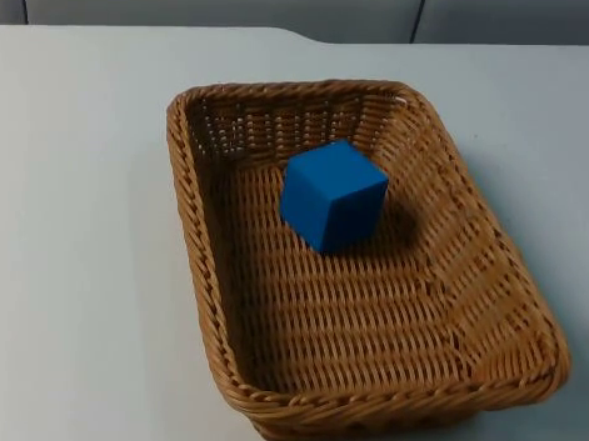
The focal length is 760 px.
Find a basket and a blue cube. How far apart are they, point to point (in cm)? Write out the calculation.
Basket: at (208, 259), depth ≈ 46.3 cm
Blue cube: at (333, 195), depth ≈ 50.8 cm
Offset in the image plane ≈ 9.4 cm
Depth offset = 50.8 - 46.3 = 4.5 cm
Distance = √(offset in the image plane² + depth offset²) = √(9.4² + 4.5²) = 10.4 cm
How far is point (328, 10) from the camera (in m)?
0.795
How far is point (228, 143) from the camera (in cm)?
59.9
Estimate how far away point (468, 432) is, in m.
0.466
